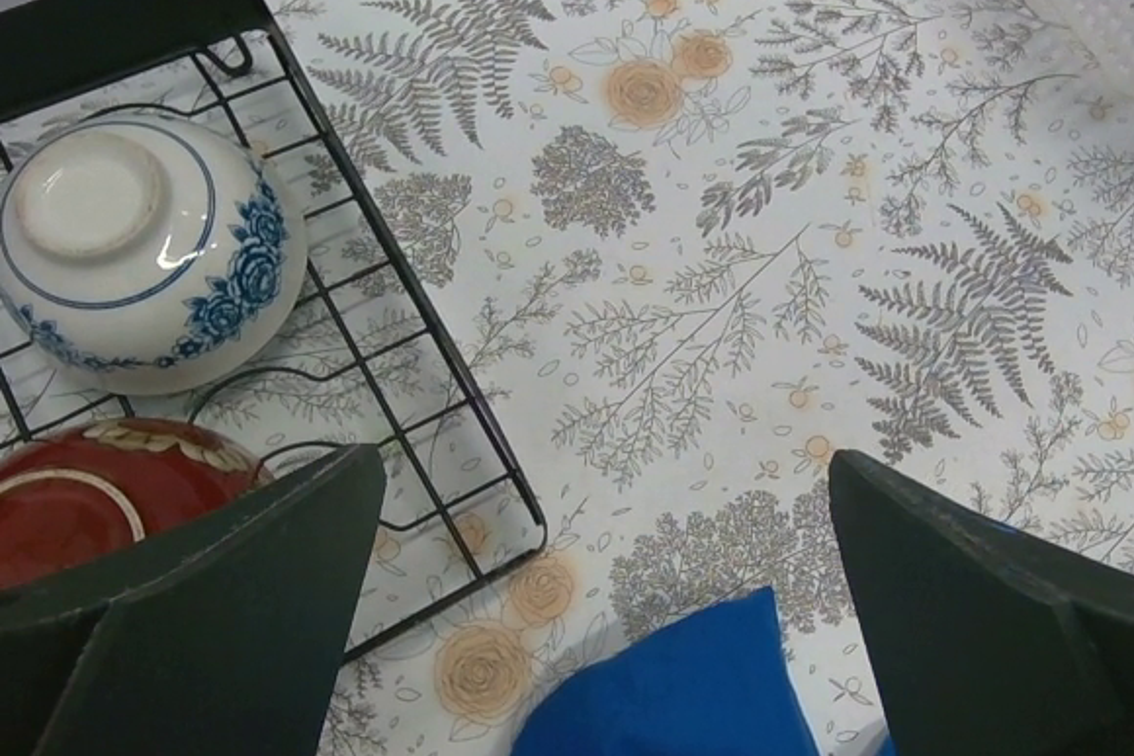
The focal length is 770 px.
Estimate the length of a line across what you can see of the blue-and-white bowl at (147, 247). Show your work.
Physical span ≈ 10.9 cm
Edge pixels: (154, 112), (154, 393)
Apparent span = 393 − 112 = 281 px
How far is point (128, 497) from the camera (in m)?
0.24
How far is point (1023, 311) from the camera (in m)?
0.39
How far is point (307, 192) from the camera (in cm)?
36.1
